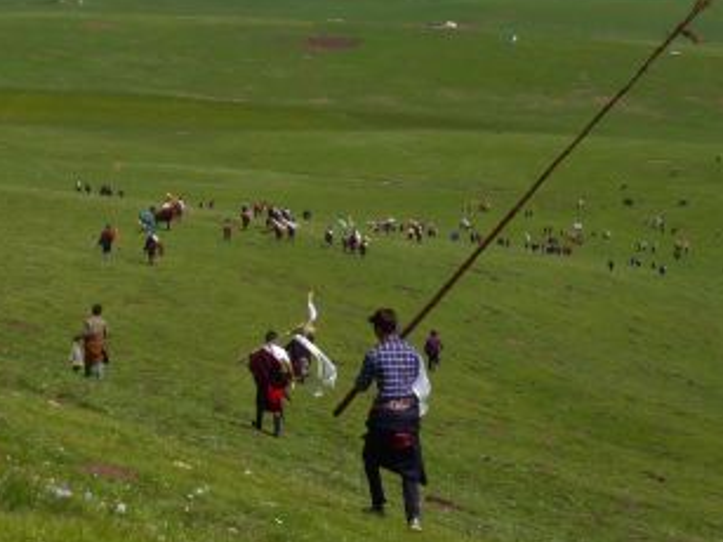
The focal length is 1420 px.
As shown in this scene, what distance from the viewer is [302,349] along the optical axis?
4143cm

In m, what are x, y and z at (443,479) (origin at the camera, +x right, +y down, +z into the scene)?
(2.01, 5.15, 35.81)

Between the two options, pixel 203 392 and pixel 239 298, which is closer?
pixel 203 392

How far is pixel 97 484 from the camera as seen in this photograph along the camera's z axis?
66.0 ft

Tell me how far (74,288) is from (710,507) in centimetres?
2334

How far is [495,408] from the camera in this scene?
157ft

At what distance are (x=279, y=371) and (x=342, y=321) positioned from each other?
20783mm

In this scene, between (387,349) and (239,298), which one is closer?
(387,349)

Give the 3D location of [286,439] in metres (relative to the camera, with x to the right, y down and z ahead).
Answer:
(-1.87, 4.16, 35.34)

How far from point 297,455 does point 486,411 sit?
15127 mm

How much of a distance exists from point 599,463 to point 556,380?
10070 mm

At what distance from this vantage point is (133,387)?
38444 mm

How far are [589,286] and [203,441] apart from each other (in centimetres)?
4213

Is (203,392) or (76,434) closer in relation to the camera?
(76,434)

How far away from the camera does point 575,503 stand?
36.4 m

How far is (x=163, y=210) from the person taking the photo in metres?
67.5

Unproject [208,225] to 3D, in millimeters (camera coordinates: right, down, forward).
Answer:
(-7508, -2244, 69508)

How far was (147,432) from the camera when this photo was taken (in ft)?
95.6

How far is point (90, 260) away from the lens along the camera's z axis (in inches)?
2192

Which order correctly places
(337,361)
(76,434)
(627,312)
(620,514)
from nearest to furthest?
(76,434) < (620,514) < (337,361) < (627,312)

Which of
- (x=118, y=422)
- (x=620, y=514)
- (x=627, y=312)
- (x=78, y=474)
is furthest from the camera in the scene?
(x=627, y=312)

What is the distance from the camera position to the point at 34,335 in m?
43.2

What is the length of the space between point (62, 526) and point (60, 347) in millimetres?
26661
